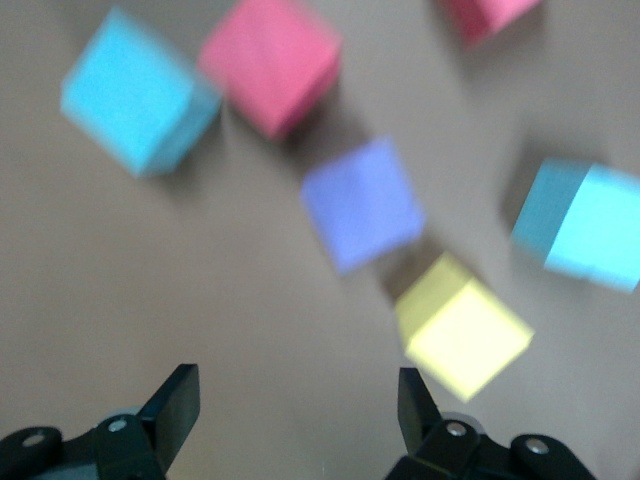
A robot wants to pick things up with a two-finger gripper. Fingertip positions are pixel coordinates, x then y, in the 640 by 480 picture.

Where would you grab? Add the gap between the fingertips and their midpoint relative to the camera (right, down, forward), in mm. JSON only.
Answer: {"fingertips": [[307, 224], [415, 172]], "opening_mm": 82, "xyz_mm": [25, -31, 266]}

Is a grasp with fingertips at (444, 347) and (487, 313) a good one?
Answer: No

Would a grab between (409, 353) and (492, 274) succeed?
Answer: Yes

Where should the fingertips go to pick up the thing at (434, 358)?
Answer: [[402, 344], [515, 299]]

